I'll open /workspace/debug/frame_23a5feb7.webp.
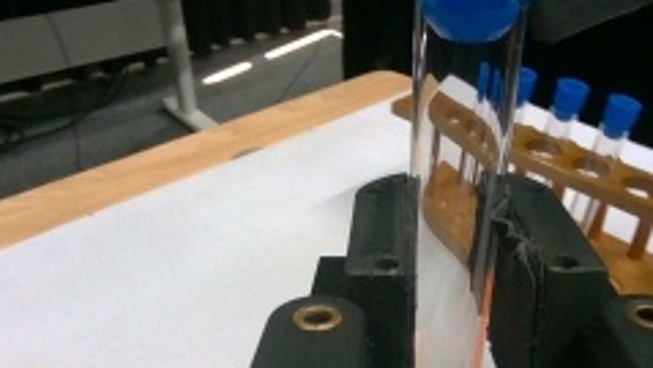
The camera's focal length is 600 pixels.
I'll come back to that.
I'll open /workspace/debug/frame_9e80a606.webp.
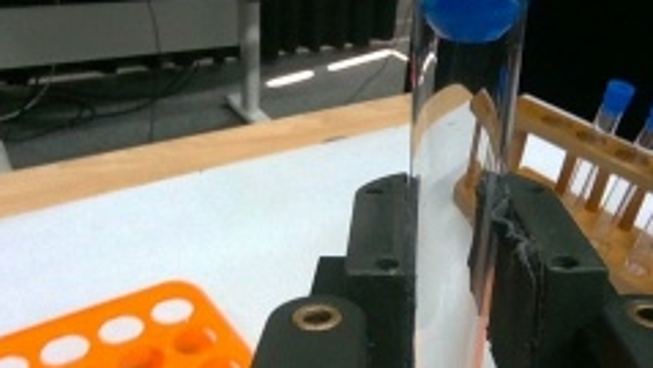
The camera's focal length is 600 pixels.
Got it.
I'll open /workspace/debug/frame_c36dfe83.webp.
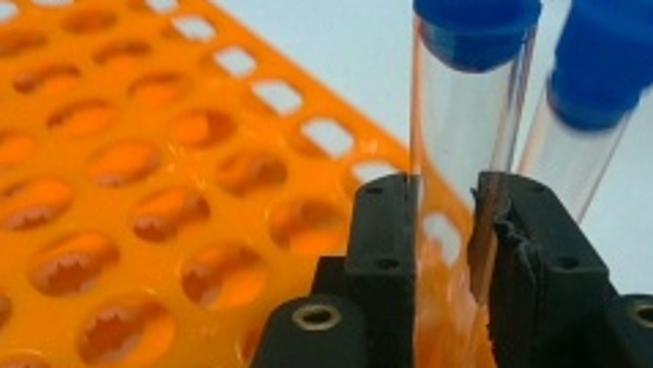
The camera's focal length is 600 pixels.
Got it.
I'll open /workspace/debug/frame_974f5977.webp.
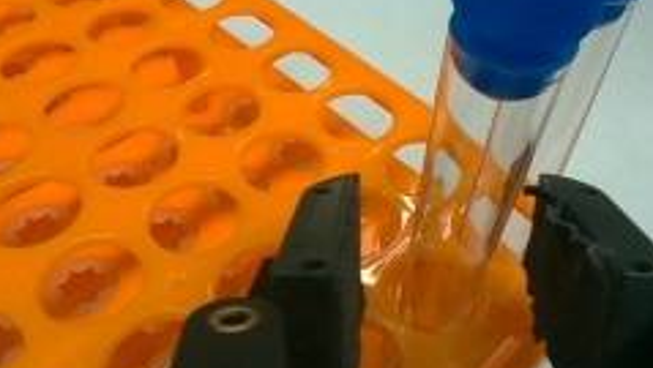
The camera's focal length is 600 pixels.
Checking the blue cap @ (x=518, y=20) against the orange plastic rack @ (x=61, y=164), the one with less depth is the blue cap.
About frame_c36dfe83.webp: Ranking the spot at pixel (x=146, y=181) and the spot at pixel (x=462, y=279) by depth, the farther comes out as the spot at pixel (x=146, y=181).
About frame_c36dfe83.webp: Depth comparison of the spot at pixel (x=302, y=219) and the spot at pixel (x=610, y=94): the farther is the spot at pixel (x=302, y=219).
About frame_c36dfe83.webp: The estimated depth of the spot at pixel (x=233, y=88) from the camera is 0.18m.
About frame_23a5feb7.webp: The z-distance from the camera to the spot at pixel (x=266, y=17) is 2.61m.
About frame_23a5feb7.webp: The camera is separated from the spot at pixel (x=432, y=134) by 0.07m.
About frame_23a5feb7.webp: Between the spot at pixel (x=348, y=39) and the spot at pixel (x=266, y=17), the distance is 1.01m.
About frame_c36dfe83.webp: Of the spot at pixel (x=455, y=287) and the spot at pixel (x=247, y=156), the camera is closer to the spot at pixel (x=455, y=287).
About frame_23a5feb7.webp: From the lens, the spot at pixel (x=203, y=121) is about 1.93m away.
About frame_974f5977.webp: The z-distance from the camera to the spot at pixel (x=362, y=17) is 0.25m.
